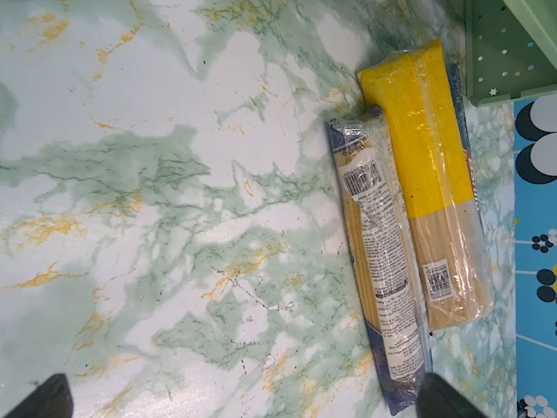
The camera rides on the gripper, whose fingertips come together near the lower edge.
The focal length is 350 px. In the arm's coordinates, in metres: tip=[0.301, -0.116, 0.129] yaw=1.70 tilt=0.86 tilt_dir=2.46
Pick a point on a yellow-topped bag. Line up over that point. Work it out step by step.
Yellow-topped bag: pixel (405, 84)
Spot straight below the gripper: (93, 309)
Offset right in the image: about 0.260 m
Offset up in the image: about 0.159 m
Image right, in the arm's axes = (cos(yaw), sin(yaw)) = (cos(1.70), sin(1.70)) = (-0.129, 0.992)
Image up, in the arm's axes = (-sin(yaw), cos(yaw)) = (-0.992, -0.129)
Move = offset right * image right + offset up * image up = 0.260 * (-0.129, 0.992) + 0.159 * (-0.992, -0.129) = (-0.191, 0.237) m
New position = tip + move = (0.301, -0.116) + (-0.191, 0.237) = (0.110, 0.121) m
Distance to move = sqrt((-0.191)^2 + 0.237^2) = 0.304 m
Already lined up (within 0.02 m)? 0.304 >= 0.02, so no
